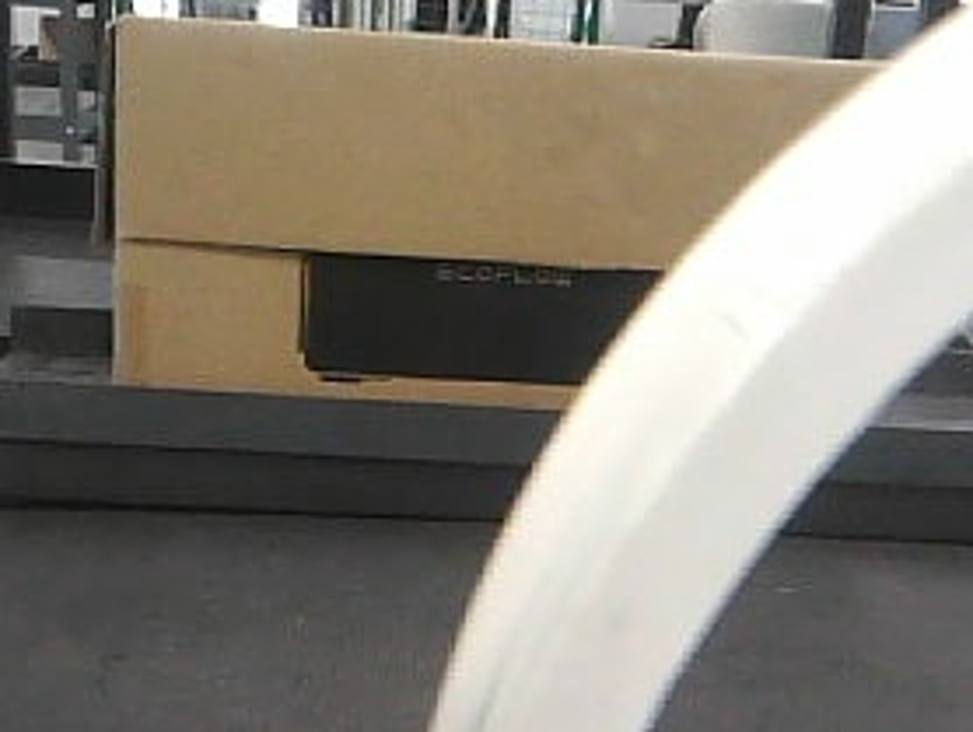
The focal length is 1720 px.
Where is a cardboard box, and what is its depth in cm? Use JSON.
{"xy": [362, 215], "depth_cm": 99.2}
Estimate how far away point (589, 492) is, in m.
0.09
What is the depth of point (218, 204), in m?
0.99
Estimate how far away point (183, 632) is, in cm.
89.7
